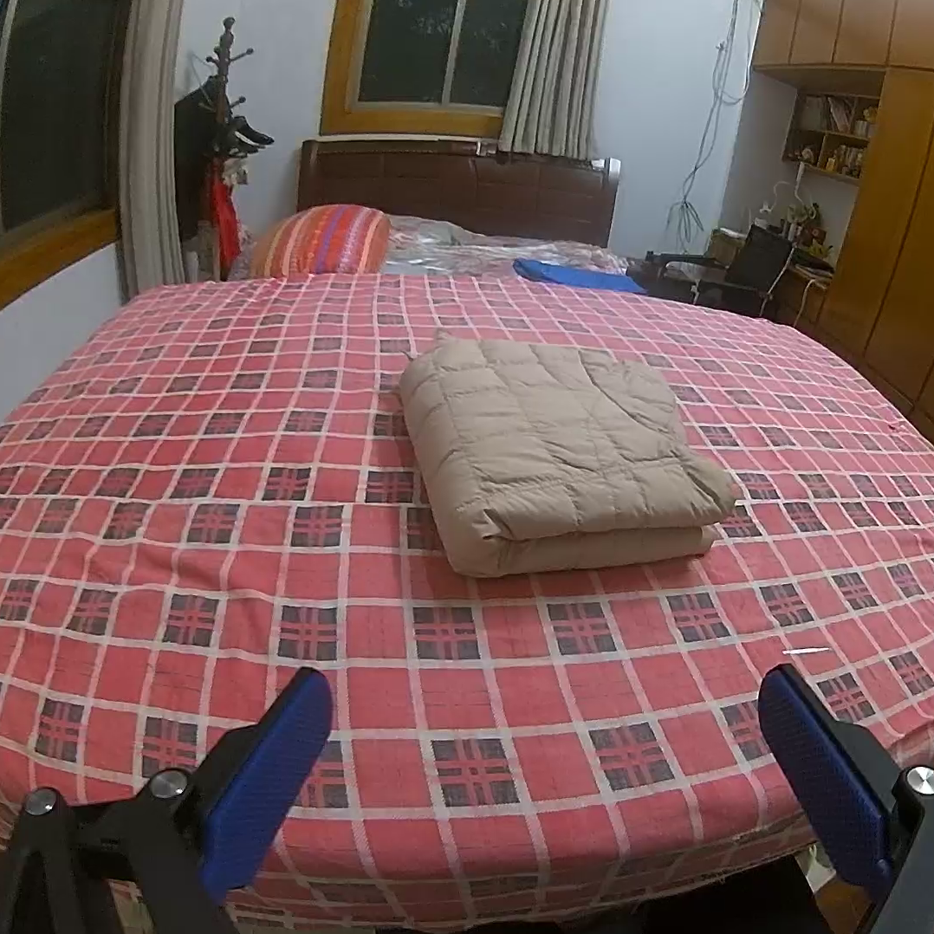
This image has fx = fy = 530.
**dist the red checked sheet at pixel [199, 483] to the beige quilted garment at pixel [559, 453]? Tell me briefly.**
Estimated: 0.333 m.

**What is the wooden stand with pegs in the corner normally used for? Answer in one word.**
Hanging

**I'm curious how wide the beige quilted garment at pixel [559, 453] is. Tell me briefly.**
0.231 m, roughly.

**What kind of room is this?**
It is a bedroom.

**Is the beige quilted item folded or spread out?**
Folded up

